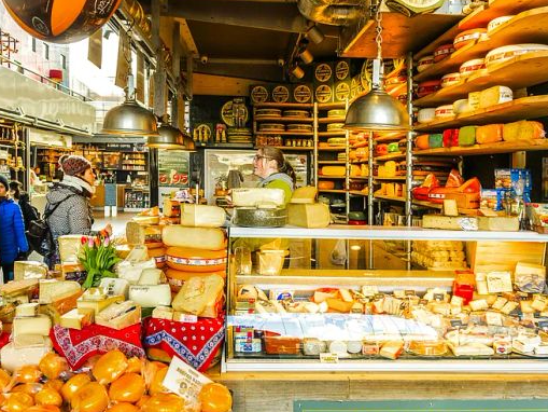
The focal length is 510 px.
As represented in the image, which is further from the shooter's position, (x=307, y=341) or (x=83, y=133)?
(x=83, y=133)

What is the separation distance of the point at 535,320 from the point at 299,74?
7659 mm

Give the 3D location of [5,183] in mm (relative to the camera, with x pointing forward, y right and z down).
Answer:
(5989, -3143, -259)

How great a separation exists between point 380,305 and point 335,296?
276 mm

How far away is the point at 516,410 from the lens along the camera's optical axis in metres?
2.37

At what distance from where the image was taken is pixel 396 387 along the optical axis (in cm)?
239

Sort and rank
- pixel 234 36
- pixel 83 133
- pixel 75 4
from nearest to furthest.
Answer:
pixel 75 4 < pixel 234 36 < pixel 83 133

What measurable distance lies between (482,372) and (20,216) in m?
5.47

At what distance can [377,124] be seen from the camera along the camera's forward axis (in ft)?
10.8

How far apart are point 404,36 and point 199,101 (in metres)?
6.93

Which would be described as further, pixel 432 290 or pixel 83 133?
pixel 83 133

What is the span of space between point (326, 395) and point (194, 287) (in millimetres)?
809

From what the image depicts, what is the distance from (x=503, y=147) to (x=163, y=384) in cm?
254

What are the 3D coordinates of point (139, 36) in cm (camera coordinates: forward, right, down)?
(567, -149, -188)

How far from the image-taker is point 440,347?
2545mm

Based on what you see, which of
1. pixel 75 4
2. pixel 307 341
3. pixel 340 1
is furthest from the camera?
pixel 340 1

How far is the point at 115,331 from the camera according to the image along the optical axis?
7.29 feet

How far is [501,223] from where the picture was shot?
9.20ft

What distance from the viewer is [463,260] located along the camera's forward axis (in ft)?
10.7

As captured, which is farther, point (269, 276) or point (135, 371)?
point (269, 276)

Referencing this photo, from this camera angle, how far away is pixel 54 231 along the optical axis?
4.89 m

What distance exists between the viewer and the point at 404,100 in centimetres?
527

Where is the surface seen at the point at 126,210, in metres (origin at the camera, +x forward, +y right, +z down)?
(21.03, -6.08, 0.20)
